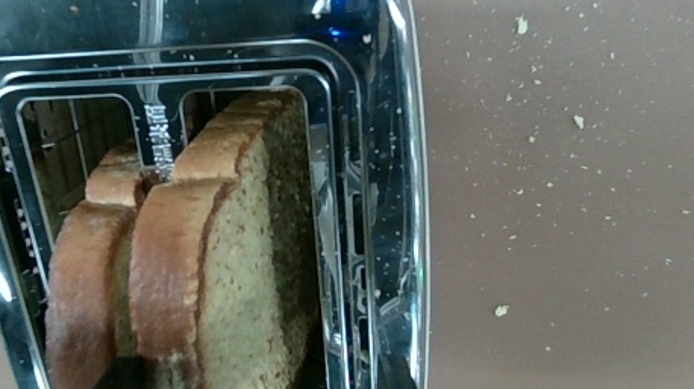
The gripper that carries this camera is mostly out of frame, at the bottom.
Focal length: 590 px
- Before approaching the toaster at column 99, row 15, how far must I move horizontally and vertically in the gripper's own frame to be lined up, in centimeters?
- 4.4 centimeters left, then 10.2 centimeters up
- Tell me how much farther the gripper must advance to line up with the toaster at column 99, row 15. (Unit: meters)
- 0.006 meters
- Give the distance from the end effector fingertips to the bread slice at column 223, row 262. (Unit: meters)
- 0.038 meters
